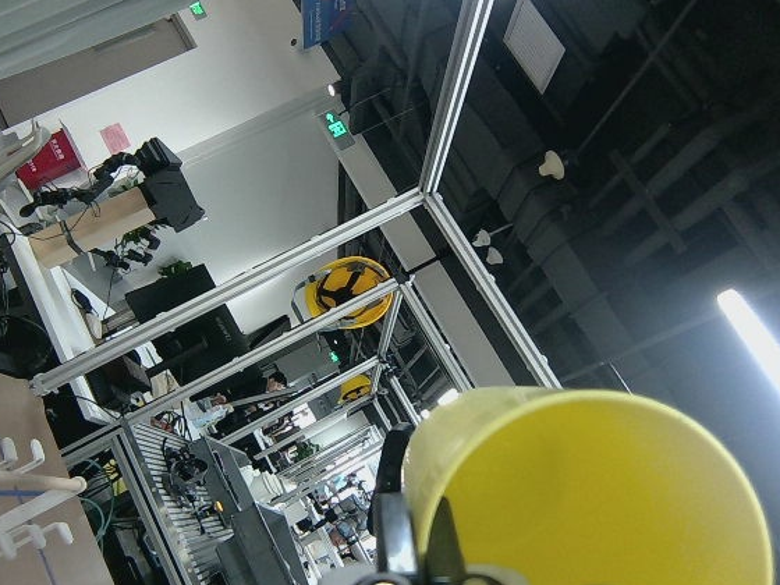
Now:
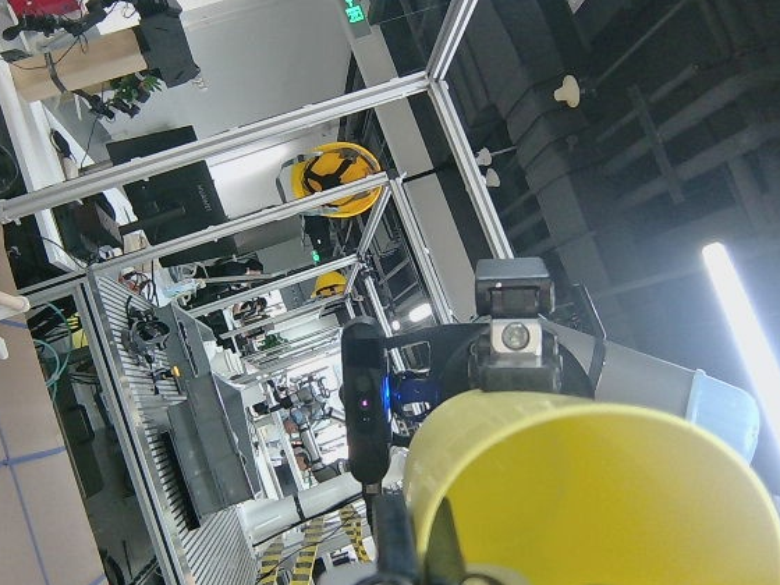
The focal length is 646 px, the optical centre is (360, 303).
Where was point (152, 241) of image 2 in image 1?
[179, 380]
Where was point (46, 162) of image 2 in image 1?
[70, 320]
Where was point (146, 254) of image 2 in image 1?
[176, 395]
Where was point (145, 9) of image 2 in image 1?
[148, 168]
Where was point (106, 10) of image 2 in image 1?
[113, 175]
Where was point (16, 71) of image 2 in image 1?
[34, 243]
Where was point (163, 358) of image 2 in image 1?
[204, 494]
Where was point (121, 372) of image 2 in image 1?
[167, 517]
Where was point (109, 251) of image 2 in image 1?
[139, 397]
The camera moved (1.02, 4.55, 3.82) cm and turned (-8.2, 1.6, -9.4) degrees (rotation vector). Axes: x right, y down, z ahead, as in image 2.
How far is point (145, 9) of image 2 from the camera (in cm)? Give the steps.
Same point in image 1: (148, 168)
Lens distortion: small
Corrected for the turn = (148, 168) rotated by (8.2, -1.6, 9.4) degrees = (152, 30)
Shift in y = 30 - 9 = 21 px
Pixels from centre = 30 - 303 = -273 px
Depth = (focal length * move down - pixels from centre * move ahead) / shift = (646 * 4.55 - (-273) * 3.82) / 21 = (2939.3 - (-1042.86)) / 21 = 3982.16 / 21 = 189.6 cm
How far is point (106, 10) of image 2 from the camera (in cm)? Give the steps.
Same point in image 1: (113, 175)
Lens distortion: small
Corrected for the turn = (113, 175) rotated by (8.2, -1.6, 9.4) degrees = (114, 31)
Shift in y = 31 - 10 = 21 px
Pixels from centre = 31 - 303 = -272 px
Depth = (focal length * move down - pixels from centre * move ahead) / shift = (646 * 4.55 - (-272) * 3.82) / 21 = (2939.3 - (-1039.04)) / 21 = 3978.34 / 21 = 189.4 cm
